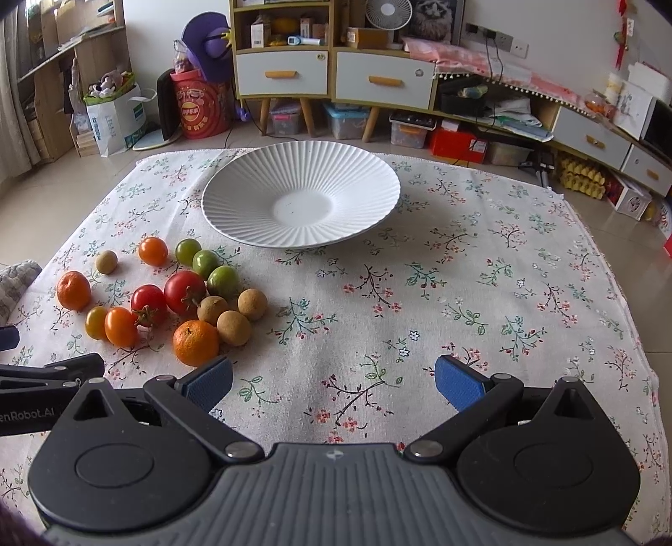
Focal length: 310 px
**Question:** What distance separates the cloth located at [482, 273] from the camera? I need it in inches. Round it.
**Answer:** Somewhere near 12 inches.

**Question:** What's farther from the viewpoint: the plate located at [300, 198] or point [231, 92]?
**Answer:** Farther: point [231, 92]

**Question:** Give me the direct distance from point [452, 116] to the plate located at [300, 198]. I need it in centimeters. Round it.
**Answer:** I get 100 centimeters.

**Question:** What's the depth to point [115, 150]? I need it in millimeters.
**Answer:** About 1224 millimeters.

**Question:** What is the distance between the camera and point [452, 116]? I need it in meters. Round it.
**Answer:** It's about 1.02 meters away.

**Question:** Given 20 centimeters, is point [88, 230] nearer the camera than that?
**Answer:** nope

